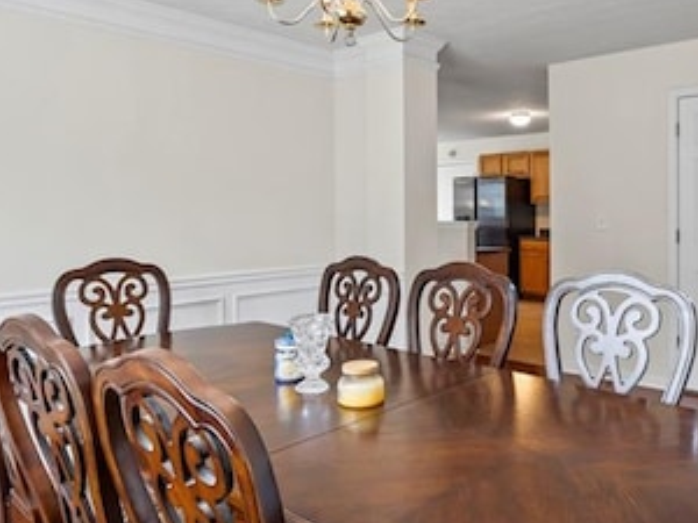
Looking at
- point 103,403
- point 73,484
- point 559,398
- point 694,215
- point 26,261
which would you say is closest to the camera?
point 103,403

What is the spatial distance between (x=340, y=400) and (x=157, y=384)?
31.0 inches

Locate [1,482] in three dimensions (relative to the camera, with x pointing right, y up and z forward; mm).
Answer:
(-894, -573, 1911)

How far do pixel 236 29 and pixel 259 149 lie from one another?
0.71 m

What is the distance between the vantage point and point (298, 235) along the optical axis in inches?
169

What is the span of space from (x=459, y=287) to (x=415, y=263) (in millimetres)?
1917

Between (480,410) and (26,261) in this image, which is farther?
(26,261)

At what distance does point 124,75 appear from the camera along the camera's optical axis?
3.50 metres

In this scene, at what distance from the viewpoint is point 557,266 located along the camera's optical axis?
15.0ft

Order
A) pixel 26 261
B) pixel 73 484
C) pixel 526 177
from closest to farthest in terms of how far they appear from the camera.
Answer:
pixel 73 484 < pixel 26 261 < pixel 526 177

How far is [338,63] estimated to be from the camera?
172 inches

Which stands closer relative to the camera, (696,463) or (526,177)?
(696,463)

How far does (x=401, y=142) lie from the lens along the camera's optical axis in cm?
406

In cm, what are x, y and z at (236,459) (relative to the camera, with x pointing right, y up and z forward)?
(-13, -24, 86)

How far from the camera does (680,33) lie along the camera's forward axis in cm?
361

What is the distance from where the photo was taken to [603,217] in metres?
4.30

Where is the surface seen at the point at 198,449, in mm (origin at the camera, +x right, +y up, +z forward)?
(-197, -256, 957)

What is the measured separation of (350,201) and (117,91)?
1.58m

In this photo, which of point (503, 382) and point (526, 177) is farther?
point (526, 177)

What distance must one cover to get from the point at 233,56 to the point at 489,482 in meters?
3.30

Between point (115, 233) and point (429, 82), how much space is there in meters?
2.08

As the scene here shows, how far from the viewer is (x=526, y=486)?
1.15 m

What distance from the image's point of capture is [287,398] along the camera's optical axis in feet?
5.75
